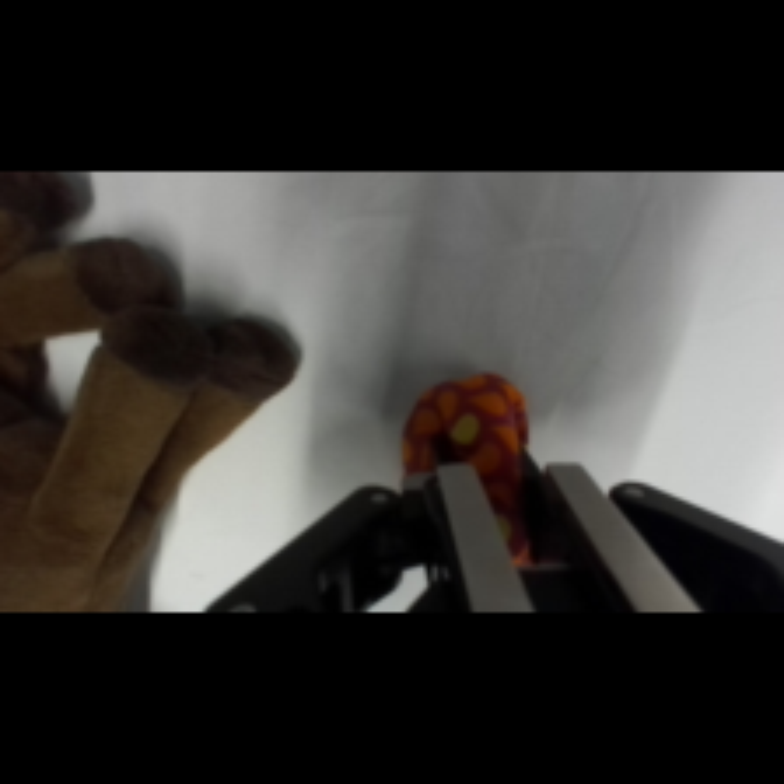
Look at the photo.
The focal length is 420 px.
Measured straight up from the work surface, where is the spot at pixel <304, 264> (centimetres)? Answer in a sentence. Its height is 0.0 centimeters.
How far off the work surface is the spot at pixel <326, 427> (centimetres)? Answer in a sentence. Its height is 0.0 centimeters.
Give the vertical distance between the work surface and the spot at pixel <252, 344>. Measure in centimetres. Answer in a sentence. It's 1.8 centimeters up.
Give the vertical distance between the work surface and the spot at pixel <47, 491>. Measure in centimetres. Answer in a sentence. It's 4.4 centimeters up.
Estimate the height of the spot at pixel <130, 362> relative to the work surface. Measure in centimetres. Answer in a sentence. It's 3.9 centimeters up.
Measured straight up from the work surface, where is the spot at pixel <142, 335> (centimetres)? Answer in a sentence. Its height is 3.5 centimeters.
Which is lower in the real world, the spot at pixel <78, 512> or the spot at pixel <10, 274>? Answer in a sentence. It's the spot at pixel <10, 274>.
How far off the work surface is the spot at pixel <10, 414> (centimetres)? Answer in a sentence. It's 1.8 centimeters up.
